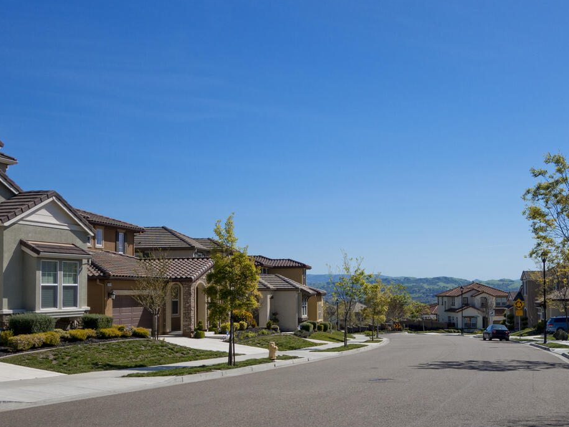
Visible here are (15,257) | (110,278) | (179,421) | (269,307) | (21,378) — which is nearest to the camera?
(179,421)

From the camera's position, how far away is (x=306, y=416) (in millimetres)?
11561

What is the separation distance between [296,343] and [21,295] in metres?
16.4

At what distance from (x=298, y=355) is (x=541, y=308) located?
46.6 meters

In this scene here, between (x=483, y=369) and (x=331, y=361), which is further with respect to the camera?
(x=331, y=361)

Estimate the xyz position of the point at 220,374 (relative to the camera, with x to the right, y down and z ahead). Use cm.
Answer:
(-204, 521, 2054)

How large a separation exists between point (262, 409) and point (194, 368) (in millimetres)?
9217

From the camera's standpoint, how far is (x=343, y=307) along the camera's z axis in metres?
69.7

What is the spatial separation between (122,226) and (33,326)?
57.5ft

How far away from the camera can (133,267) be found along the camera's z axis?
35.4 meters

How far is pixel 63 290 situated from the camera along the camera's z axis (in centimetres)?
2662

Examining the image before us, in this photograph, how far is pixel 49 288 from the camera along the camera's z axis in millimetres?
26008

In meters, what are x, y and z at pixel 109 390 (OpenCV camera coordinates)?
(-4.37, 4.46, 16.30)

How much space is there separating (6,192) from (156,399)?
15.8 meters

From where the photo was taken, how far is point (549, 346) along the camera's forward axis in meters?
36.0

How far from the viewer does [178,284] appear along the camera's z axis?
3513 centimetres

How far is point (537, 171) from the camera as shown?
89.4 ft

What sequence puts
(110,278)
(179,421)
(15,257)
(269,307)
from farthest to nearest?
(269,307), (110,278), (15,257), (179,421)

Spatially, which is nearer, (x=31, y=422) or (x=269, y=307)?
(x=31, y=422)

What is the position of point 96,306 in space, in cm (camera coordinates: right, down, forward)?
(-892, 447, 3122)

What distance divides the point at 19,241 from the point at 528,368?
19.6 meters

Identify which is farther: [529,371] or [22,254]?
[22,254]

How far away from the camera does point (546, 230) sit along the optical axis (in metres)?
27.7
